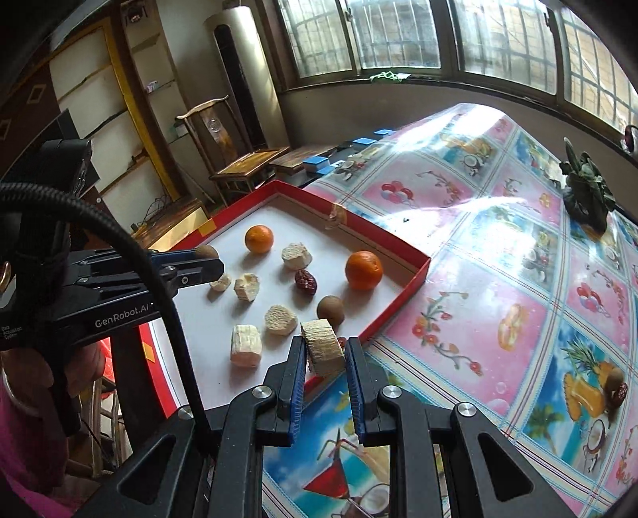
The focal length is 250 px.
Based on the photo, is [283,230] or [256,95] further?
[256,95]

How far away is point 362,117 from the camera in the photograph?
4.258ft

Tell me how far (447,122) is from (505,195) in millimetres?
194

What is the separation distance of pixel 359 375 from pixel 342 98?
5.691ft

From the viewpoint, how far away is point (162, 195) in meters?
1.632

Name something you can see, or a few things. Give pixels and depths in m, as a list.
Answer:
- pale chunk (322,348): 0.114 m

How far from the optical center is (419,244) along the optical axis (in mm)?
259

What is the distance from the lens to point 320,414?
16.5 cm

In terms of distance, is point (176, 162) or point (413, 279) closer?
point (413, 279)

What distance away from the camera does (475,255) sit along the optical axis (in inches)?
9.08

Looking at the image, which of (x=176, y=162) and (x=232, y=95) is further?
(x=176, y=162)

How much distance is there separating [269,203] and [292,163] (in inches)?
41.24

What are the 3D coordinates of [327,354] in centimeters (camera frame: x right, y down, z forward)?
(0.3, 3.4, 11.4)

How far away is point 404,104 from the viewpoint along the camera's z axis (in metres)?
1.053

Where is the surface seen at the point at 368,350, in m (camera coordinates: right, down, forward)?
(0.038, 0.055, 0.193)

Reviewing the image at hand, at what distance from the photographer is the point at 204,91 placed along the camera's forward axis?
1.255 meters

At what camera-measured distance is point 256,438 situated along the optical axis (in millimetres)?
62

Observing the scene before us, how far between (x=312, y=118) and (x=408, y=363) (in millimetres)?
1898
